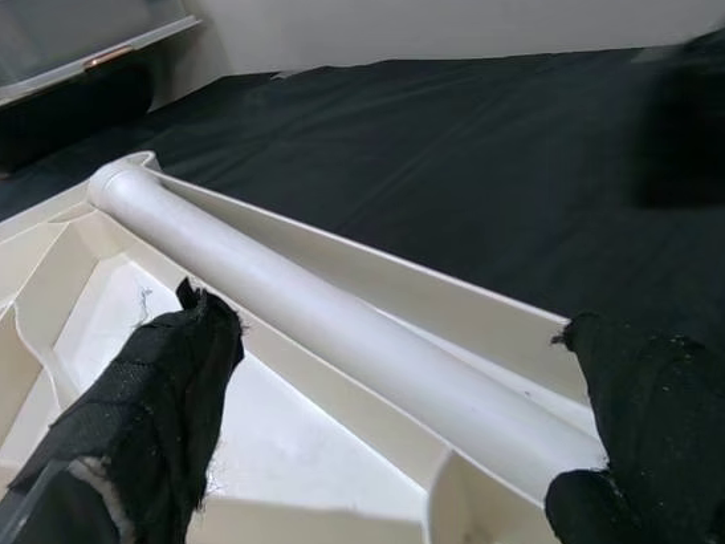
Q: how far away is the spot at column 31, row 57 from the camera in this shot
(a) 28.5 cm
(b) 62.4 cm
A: (b) 62.4 cm
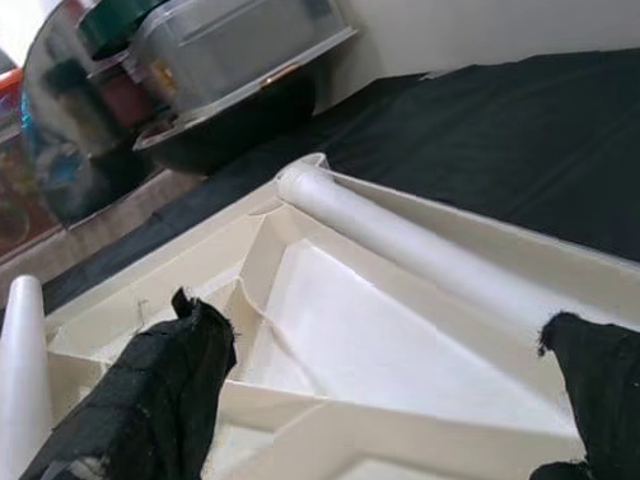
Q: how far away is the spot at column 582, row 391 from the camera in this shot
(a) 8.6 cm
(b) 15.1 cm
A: (a) 8.6 cm
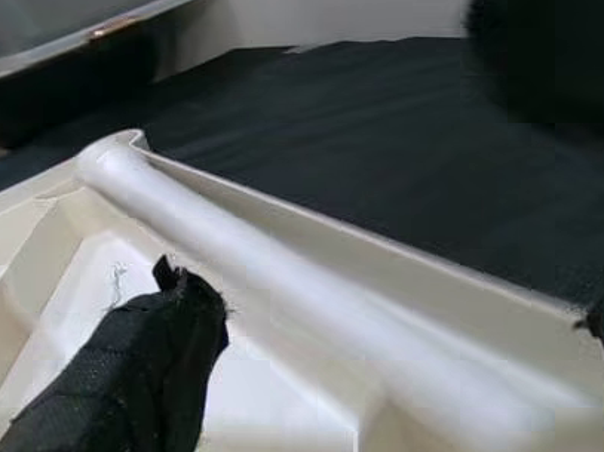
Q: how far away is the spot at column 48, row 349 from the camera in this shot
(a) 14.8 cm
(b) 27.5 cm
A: (b) 27.5 cm
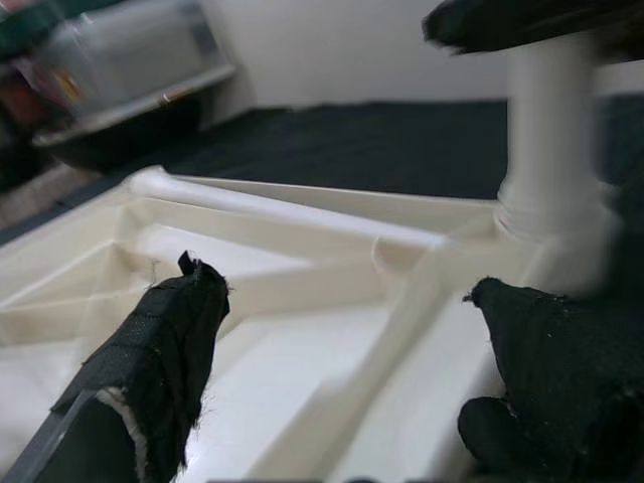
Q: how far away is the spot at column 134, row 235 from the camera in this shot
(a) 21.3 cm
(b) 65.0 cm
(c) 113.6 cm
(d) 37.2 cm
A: (d) 37.2 cm
